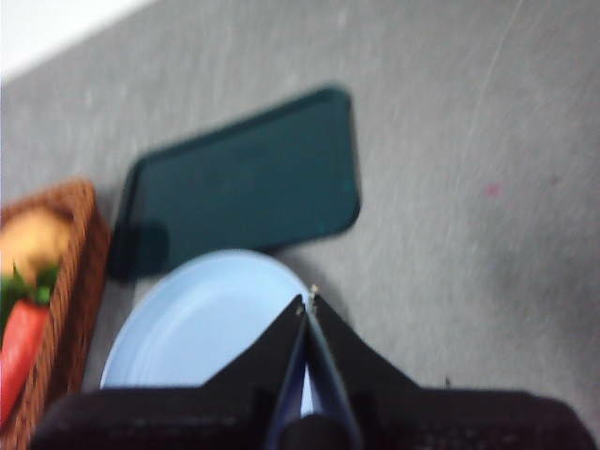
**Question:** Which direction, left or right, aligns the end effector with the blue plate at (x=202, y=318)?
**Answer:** left

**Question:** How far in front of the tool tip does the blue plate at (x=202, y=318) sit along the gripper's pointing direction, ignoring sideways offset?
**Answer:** 0.190 m

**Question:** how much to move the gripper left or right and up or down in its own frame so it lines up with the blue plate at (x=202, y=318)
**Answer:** 0.086 m left; 0.125 m down

